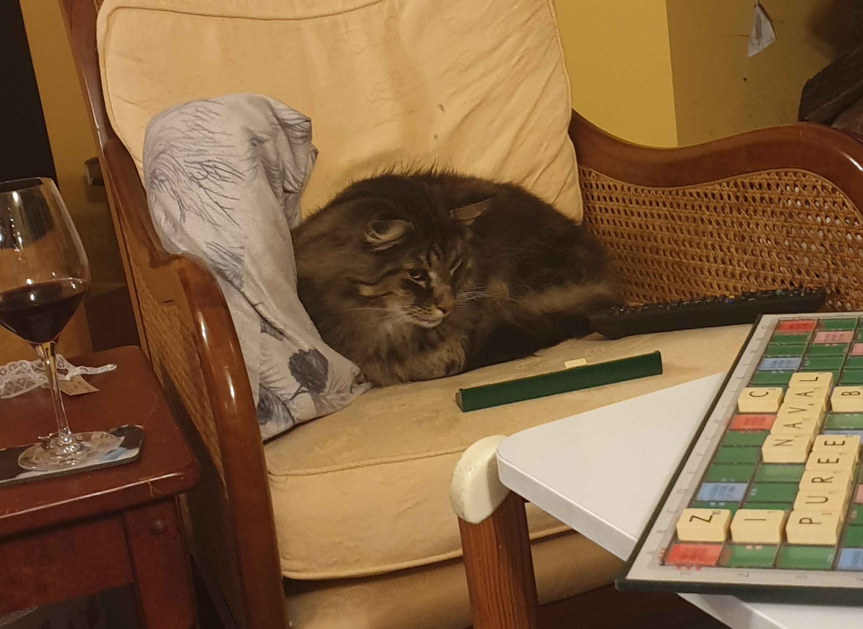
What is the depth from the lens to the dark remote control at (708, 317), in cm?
122.5
